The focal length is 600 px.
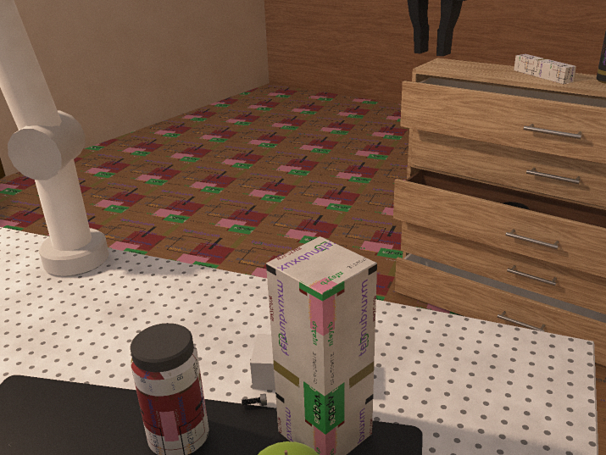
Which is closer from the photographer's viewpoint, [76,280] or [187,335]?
[187,335]

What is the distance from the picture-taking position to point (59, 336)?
2.521 ft

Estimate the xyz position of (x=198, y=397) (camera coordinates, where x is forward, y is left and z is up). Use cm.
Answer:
(57.1, 10.0, -16.3)

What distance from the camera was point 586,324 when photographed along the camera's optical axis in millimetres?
1680

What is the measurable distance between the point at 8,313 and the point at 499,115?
126.5 cm

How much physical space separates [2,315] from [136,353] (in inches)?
15.05

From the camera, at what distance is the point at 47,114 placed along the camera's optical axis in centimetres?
81.3

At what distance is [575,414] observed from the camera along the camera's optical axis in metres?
0.625

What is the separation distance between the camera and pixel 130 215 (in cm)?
268.4

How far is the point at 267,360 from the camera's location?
65.7 cm

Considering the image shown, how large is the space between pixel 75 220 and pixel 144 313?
0.636 ft

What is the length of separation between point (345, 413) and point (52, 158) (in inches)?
20.97

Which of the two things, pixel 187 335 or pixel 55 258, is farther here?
pixel 55 258

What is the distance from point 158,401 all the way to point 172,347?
0.052 metres

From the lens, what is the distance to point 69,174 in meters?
0.856

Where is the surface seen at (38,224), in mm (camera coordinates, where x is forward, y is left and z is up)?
(2640, 1175, 15)

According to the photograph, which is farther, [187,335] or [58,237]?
[58,237]

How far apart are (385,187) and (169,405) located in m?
2.392

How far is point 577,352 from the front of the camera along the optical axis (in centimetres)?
71.1

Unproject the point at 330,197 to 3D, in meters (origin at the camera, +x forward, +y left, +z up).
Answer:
(2.778, -0.129, 0.137)

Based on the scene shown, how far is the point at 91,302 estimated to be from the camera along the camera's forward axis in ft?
2.744
